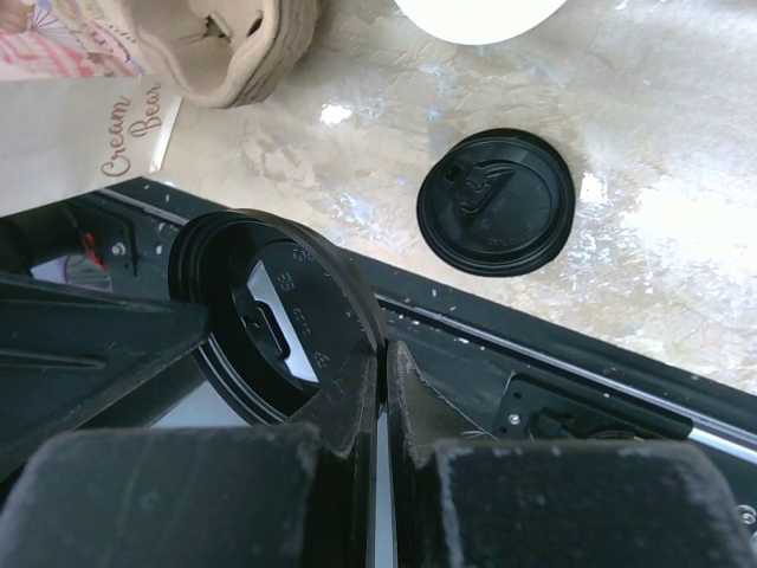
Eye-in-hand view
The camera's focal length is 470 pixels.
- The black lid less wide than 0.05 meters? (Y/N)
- N
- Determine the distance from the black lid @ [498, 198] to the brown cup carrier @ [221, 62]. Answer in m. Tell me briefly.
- Roughly 0.202 meters in a straight line.
